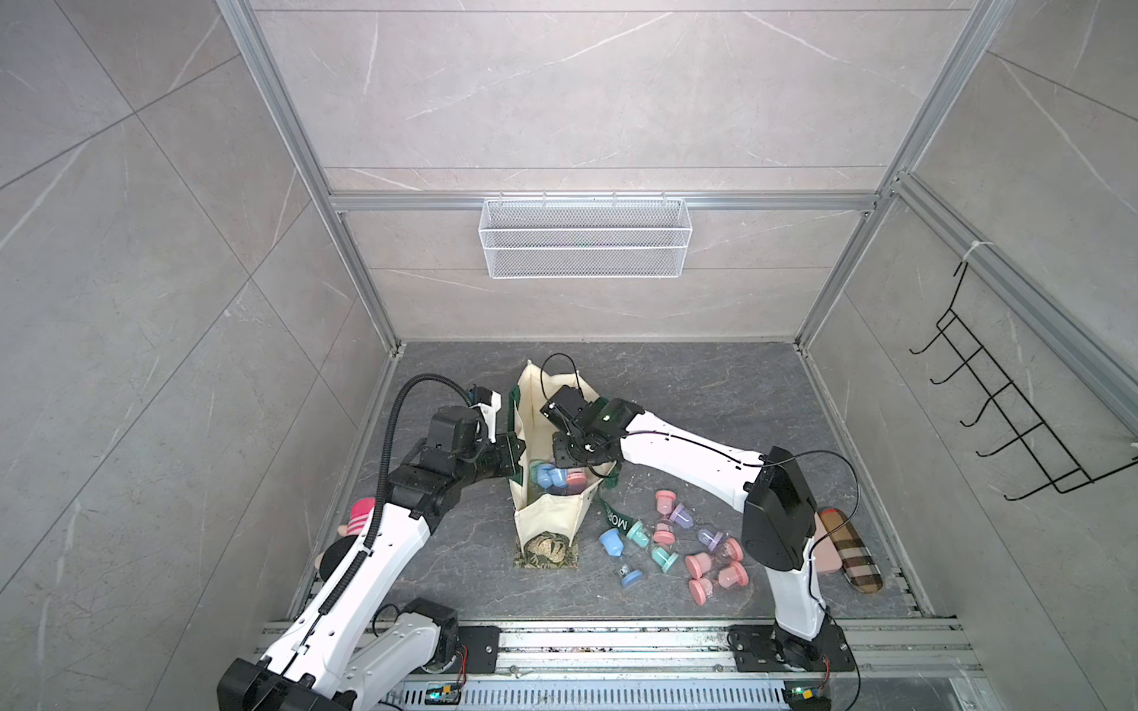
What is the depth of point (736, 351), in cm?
122.2
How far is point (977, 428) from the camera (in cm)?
72.7
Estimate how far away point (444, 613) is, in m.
0.670
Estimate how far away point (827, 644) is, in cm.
75.2
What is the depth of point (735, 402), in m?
1.106
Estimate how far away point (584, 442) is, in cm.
64.6
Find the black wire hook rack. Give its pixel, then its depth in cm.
(951, 327), 77.8 cm
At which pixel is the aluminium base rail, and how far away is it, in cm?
(745, 656), 74.1 cm
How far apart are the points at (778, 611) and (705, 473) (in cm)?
28.6
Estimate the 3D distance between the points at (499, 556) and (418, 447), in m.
0.380
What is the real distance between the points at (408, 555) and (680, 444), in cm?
35.6
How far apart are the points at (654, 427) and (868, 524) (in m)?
0.635
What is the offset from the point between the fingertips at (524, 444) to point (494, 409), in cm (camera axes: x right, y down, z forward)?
-4.0, -6.9, -7.7
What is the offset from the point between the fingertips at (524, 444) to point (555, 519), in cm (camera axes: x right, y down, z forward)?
5.8, 13.0, -1.9
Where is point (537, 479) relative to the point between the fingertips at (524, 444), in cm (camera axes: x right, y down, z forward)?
1.3, 9.0, 11.9
